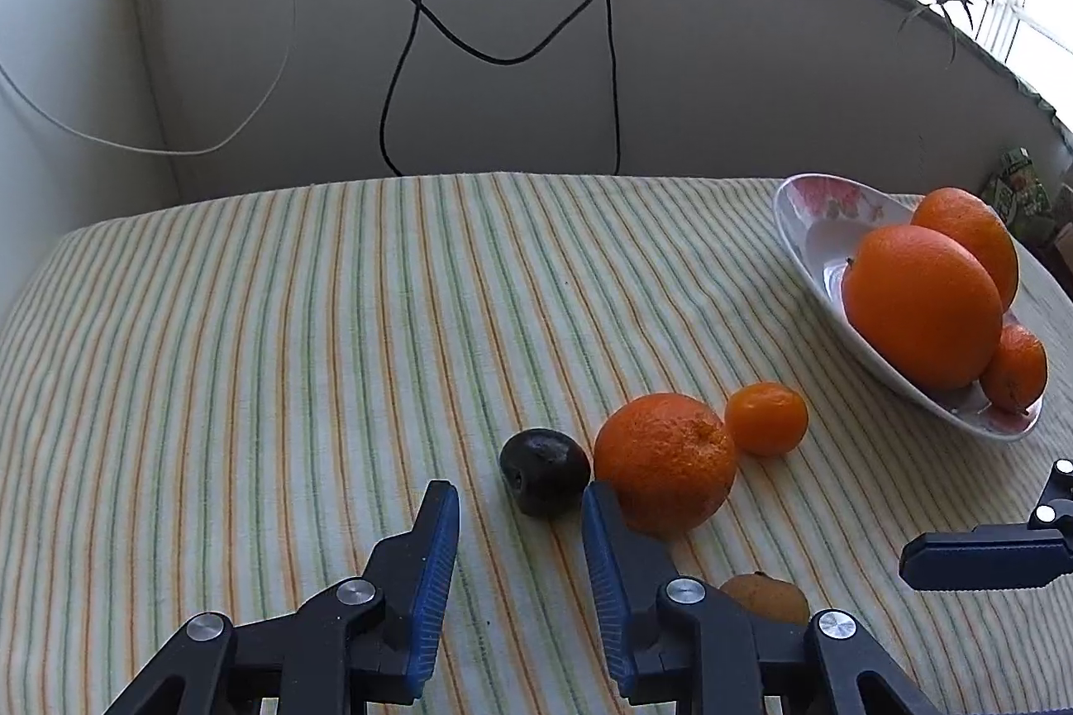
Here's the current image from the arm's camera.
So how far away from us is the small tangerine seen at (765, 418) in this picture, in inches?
5.7 in.
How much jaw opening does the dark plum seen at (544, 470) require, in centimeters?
2.3 cm.
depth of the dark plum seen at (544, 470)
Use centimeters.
12.9 cm.
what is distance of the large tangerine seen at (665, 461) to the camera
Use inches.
4.7 in.
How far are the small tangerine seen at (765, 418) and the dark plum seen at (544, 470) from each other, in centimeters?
7.3 cm.
